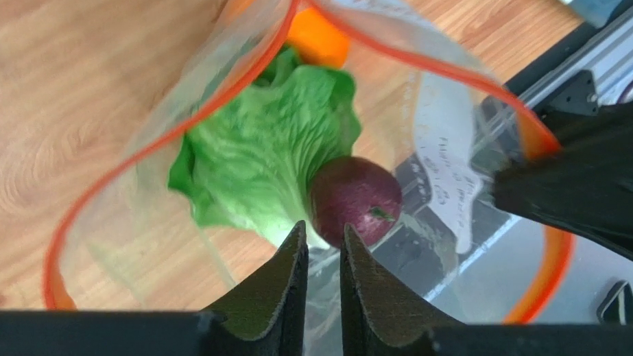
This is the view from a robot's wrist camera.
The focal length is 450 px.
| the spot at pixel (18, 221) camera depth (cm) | 30.7 |
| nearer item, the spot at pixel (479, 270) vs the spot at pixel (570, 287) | spot at pixel (479, 270) |
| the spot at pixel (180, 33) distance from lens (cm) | 32.2 |
